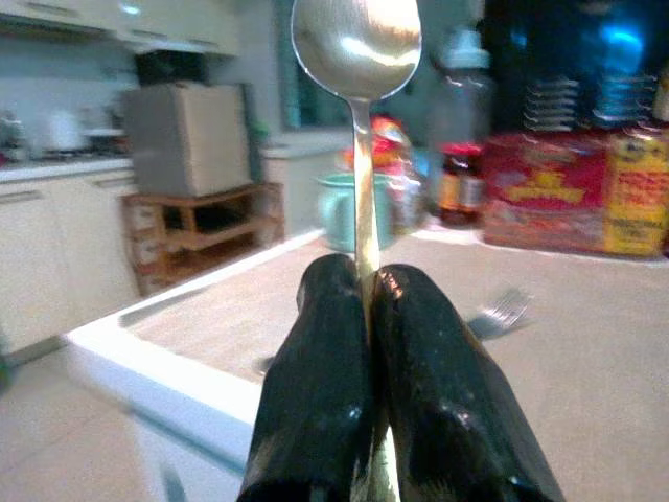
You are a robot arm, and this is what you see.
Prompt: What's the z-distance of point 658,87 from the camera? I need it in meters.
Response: 0.536 m

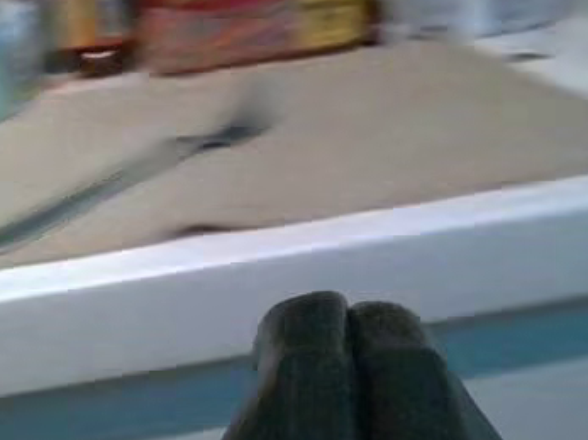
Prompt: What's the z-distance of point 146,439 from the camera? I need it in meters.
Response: 0.252 m

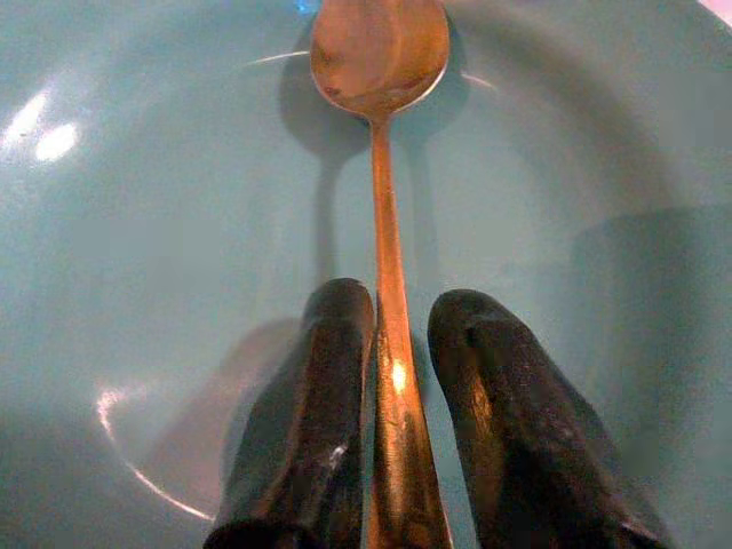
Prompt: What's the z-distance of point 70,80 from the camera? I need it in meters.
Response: 0.125 m

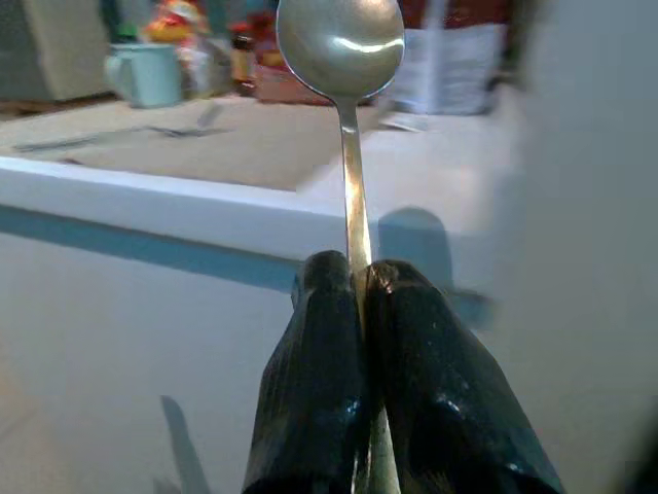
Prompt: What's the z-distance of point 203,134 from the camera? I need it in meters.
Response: 0.431 m

